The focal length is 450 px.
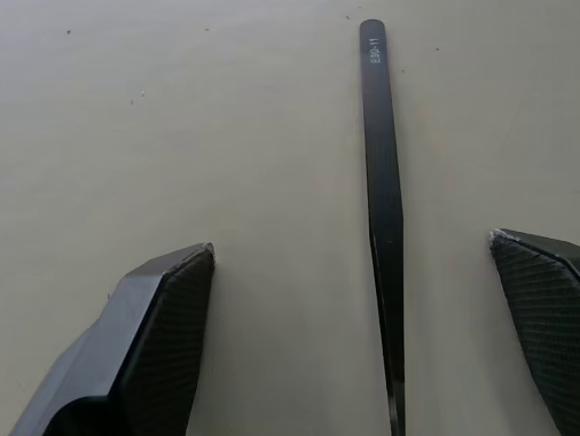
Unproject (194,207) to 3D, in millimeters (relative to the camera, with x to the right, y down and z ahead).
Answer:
(-23, -3, 112)

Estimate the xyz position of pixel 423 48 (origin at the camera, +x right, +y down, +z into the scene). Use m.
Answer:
(0.041, -0.051, 0.134)

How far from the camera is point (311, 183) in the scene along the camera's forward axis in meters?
0.113

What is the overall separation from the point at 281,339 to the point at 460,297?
0.039m

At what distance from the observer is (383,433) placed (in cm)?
8.5

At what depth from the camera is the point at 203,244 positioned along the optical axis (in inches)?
3.95

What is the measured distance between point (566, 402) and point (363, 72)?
93 millimetres

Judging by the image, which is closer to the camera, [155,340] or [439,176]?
[155,340]

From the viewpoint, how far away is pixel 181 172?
0.387 feet

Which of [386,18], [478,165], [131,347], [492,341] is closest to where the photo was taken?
[131,347]

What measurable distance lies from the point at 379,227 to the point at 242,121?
0.050 m

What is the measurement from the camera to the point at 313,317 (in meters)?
0.096

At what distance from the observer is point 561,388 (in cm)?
7.4

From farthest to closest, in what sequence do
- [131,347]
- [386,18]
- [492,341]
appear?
1. [386,18]
2. [492,341]
3. [131,347]

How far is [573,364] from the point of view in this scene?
0.232 ft

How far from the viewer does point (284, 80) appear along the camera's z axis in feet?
0.431

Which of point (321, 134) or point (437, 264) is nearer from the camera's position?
point (437, 264)

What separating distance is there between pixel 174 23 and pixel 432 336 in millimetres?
122

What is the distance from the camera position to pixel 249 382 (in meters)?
0.091

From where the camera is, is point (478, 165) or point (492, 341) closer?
point (492, 341)

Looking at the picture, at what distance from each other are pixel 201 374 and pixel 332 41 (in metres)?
0.102

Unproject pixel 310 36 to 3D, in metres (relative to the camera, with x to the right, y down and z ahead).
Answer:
(0.006, -0.057, 0.140)
